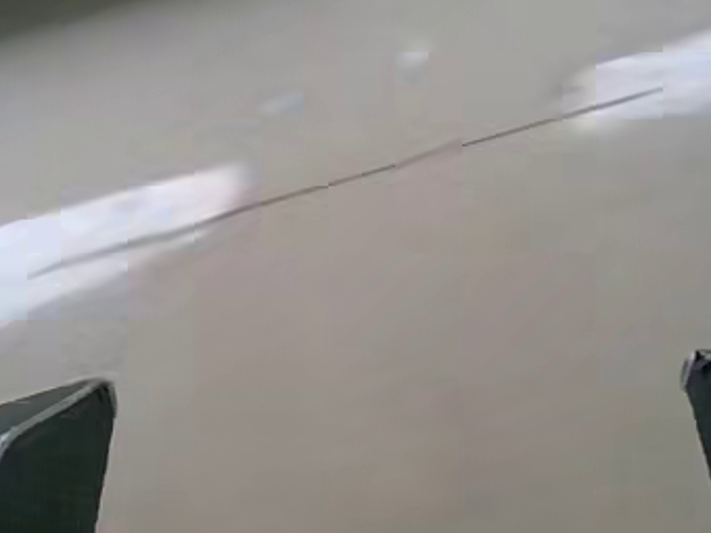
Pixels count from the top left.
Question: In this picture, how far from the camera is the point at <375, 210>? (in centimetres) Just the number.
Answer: 25.1

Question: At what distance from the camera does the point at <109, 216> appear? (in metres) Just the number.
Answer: 0.243

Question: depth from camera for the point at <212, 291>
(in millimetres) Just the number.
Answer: 222

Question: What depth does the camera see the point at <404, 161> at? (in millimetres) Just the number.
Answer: 266

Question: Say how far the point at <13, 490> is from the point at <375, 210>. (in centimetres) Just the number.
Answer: 18.9

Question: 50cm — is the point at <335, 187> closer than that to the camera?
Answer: Yes

